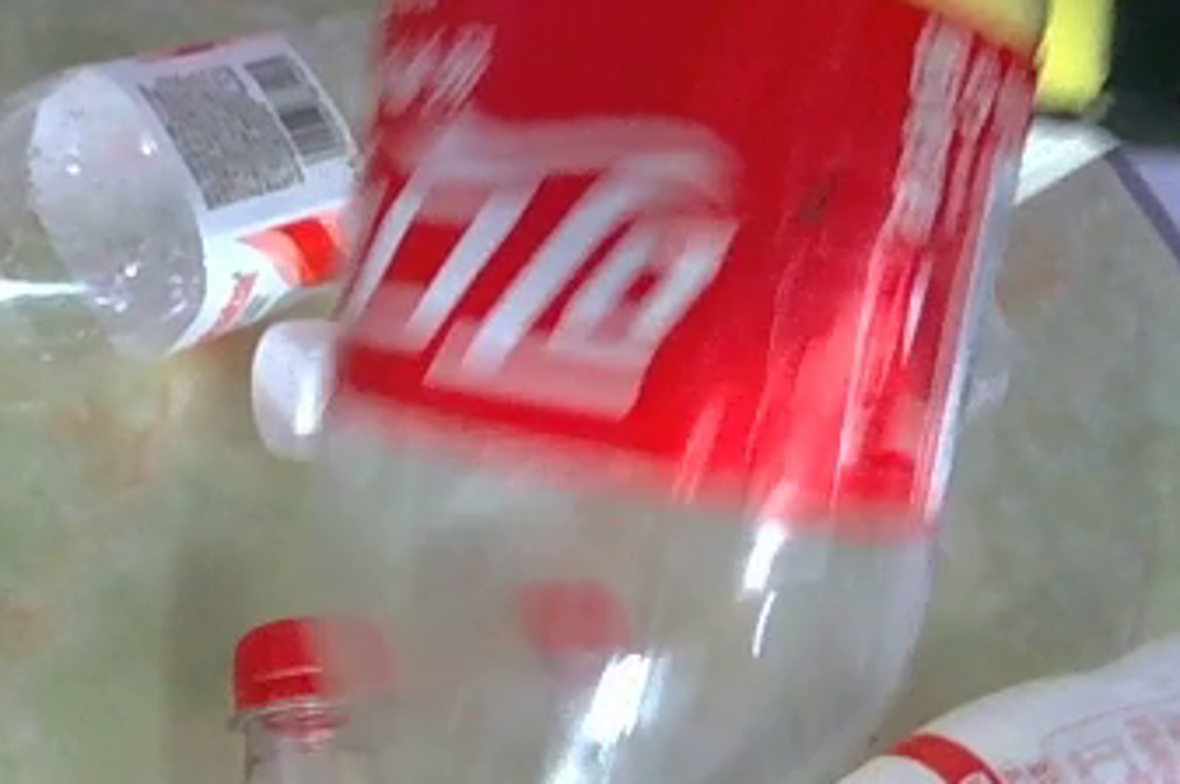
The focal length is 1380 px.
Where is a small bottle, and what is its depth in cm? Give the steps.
Position in the image: (155, 201)
Endpoints: (34, 90), (80, 342)
Apparent size = √((80 − 34)² + (342 − 90)²) = 256 px
True size ≈ 5.6 cm
Depth = focal length × true size / apparent size = 1380 × 5.6 / 256 = 30.2 cm
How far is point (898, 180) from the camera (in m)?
0.116
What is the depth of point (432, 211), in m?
0.123
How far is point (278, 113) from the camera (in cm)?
30.7
